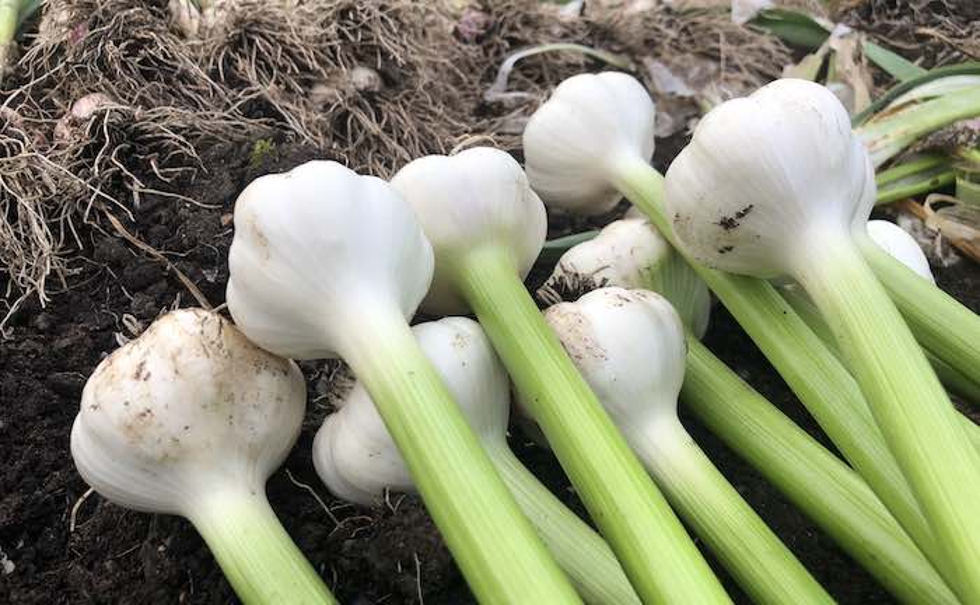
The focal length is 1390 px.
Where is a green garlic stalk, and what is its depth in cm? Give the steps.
Location: (620, 165)
Endpoints: (553, 94), (948, 569)
Size in the image = sqrt((948 - 553)**2 + (569 - 94)**2) = 618 px
Physical size ~ 22.4 cm
Depth = focal length * physical size / size in the image = 1390 * 22.4 / 618 = 50.4 cm
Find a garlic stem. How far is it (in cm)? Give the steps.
Location: (795, 363)
Endpoints: (630, 164), (933, 559)
Size in the image = sqrt((933 - 630)**2 + (559 - 164)**2) = 498 px
Physical size ~ 15.9 cm
Depth = focal length * physical size / size in the image = 1390 * 15.9 / 498 = 44.4 cm
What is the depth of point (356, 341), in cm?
40.9
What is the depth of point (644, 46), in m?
0.70
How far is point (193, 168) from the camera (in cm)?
55.0
